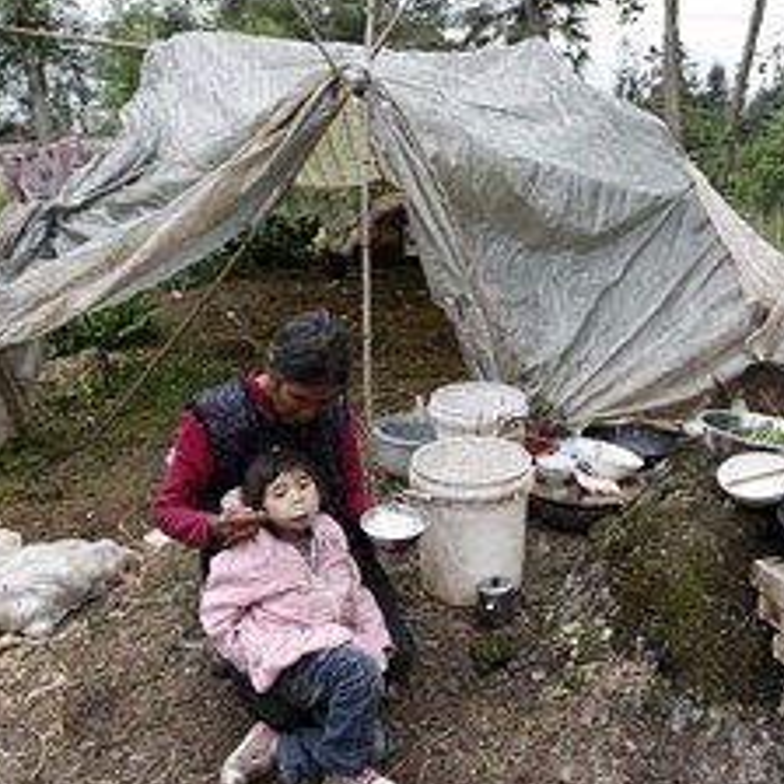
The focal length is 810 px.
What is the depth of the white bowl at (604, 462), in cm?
361.1
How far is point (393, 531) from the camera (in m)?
2.61
